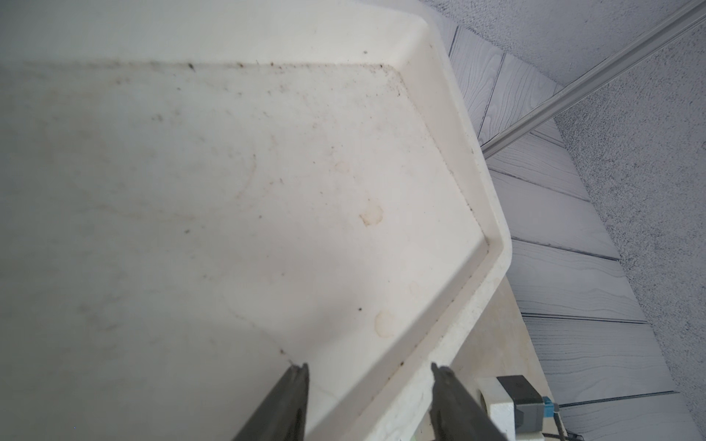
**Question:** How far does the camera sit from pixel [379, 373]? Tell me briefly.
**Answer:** The depth is 13.6 cm.

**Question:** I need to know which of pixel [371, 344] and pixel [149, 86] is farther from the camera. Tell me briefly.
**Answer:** pixel [371, 344]

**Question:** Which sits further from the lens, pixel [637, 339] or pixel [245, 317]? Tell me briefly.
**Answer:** Pixel [637, 339] is more distant.

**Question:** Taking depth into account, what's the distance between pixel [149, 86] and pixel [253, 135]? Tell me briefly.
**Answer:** Somewhere around 3.9 cm.

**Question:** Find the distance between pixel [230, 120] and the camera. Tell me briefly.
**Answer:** About 11.2 cm.

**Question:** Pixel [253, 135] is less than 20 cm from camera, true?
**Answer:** yes

